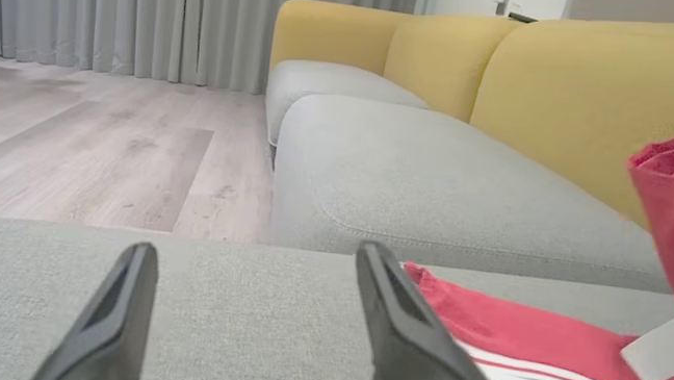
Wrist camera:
Checking point 182,158 against point 342,283, the farther from the camera turns out to be point 182,158.
Of point 183,94 and point 178,206, the lower depth value goes to point 178,206.
Judging by eye, point 133,147 is 1.90 meters from the camera.
Point 559,40 has a depth from the camera of 1.39 meters.
The range from the camera to point 301,18 is 2.86 meters.
Taking depth into account, point 559,40 and point 301,18 are 1.75 meters apart.
The direct distance between point 342,283 and point 182,158 works out to 1.61 meters.
A string stretched from point 178,206 to point 183,94 would measure 1.92 meters.
